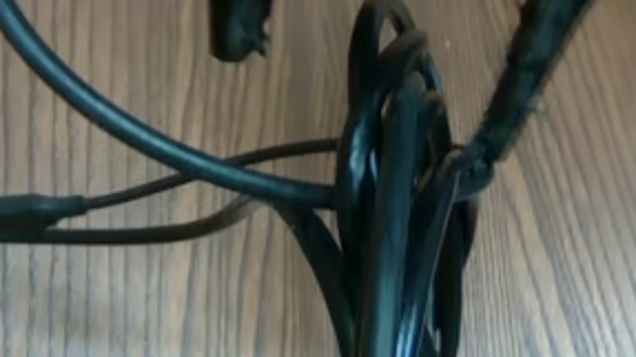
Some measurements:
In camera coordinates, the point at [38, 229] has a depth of 31.8 cm.
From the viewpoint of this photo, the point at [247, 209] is 33.6 cm away.
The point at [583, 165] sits 37.6 cm from the camera.
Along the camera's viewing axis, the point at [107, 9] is 36.9 cm out.
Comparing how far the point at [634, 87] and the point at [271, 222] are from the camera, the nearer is the point at [271, 222].
